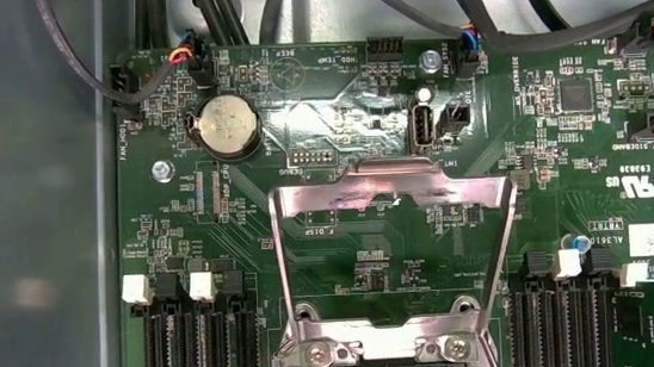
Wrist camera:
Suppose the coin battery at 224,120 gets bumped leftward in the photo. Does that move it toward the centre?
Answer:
no
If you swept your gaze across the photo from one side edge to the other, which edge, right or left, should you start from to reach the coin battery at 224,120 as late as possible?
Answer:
right
